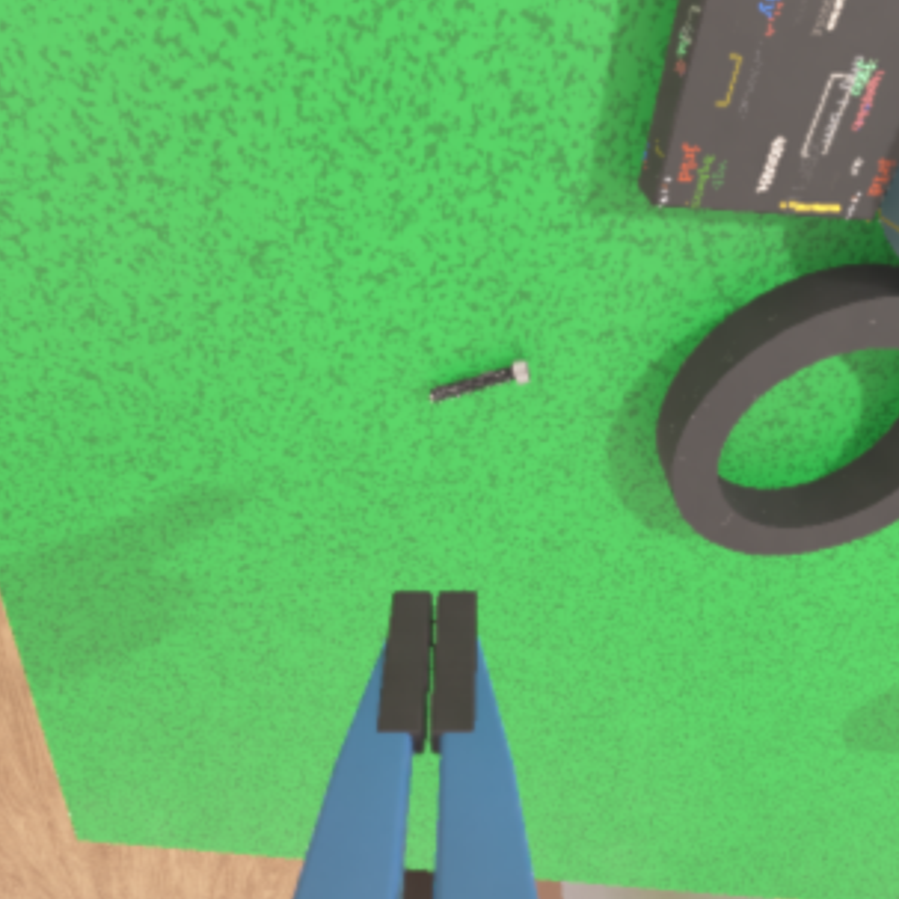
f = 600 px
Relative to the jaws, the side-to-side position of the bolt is 1.1 cm right.
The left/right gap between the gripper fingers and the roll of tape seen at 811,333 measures 10.8 cm right.
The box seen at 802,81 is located 14.6 cm from the end effector's fingertips.
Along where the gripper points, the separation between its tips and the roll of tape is 7.9 cm.
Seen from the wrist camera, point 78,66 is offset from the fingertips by 8.9 cm left.
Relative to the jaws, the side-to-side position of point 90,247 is 10.5 cm left.
